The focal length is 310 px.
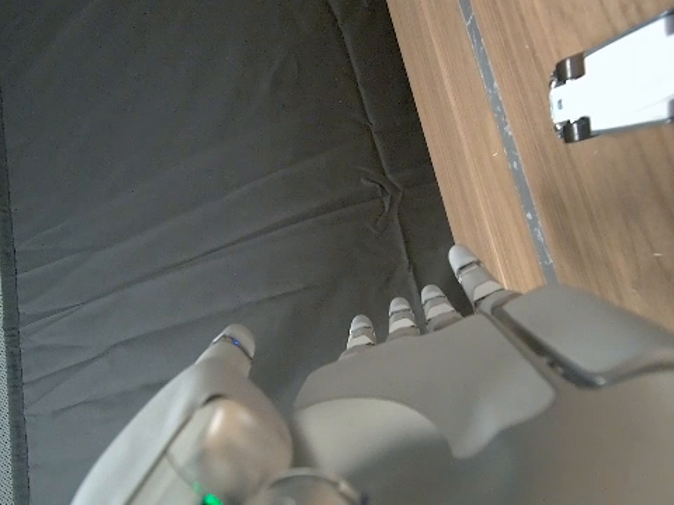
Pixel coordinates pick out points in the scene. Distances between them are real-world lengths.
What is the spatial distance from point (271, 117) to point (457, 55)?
1.210 ft

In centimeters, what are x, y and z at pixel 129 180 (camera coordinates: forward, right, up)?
(61.7, -39.0, 12.5)

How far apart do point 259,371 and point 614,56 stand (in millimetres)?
535

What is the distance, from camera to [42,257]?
2.098ft

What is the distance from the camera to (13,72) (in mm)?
718

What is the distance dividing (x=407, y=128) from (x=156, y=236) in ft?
1.59

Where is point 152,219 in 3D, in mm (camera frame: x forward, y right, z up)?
(595, -337, 55)

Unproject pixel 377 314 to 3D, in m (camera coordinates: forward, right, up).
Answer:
(0.513, 0.068, -0.095)

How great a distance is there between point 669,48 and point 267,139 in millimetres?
544

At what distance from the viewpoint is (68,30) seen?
0.70 metres

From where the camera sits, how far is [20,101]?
0.70m

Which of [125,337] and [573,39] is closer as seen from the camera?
[573,39]

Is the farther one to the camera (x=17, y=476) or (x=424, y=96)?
(x=17, y=476)

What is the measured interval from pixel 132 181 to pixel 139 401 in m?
0.37

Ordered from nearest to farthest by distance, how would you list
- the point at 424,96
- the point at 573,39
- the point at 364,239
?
the point at 573,39, the point at 424,96, the point at 364,239

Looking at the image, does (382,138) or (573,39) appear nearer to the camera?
(573,39)

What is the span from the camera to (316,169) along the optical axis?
0.55 metres

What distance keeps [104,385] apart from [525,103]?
0.72 metres

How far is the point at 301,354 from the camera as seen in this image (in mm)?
518

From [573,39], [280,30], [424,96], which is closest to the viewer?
[573,39]

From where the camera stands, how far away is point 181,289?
566mm

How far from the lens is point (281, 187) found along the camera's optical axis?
554 mm

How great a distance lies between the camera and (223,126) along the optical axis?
1.935ft
